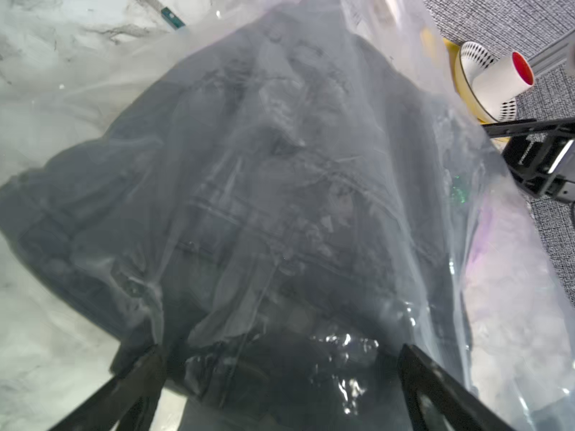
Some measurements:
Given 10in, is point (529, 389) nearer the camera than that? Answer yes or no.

No

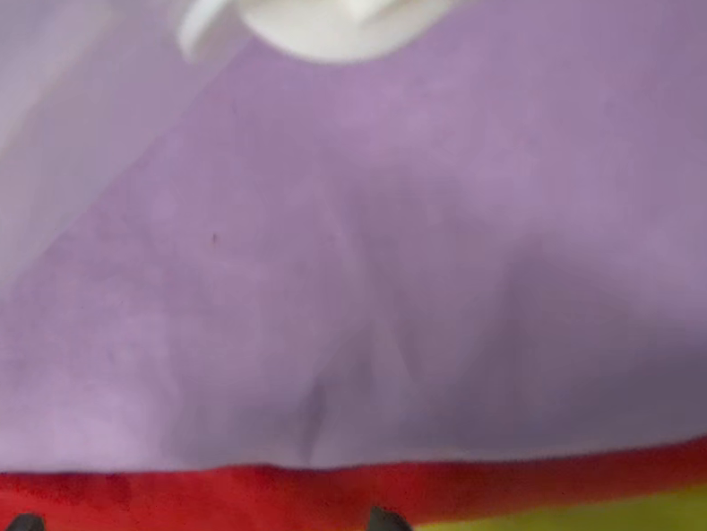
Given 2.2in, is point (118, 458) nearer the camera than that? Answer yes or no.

No

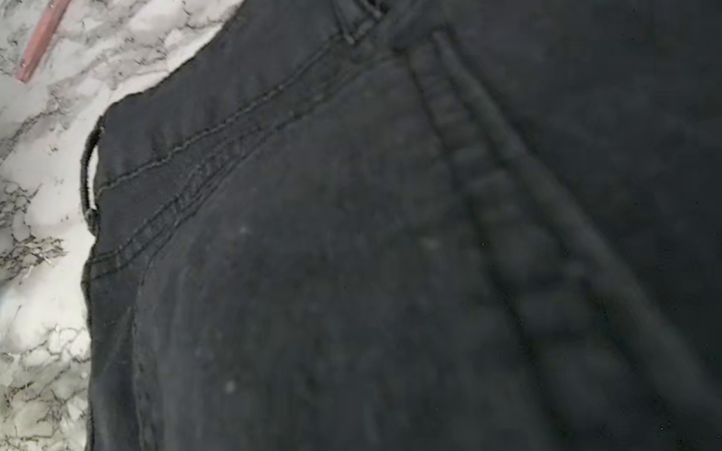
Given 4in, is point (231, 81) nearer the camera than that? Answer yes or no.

No

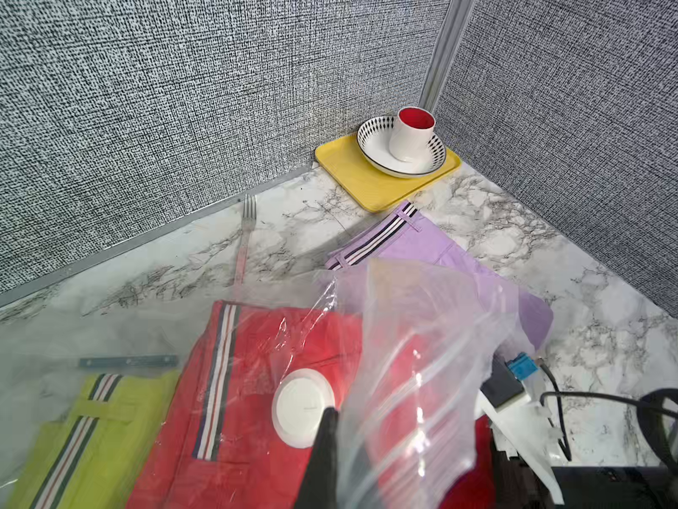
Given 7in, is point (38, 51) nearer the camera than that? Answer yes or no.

No

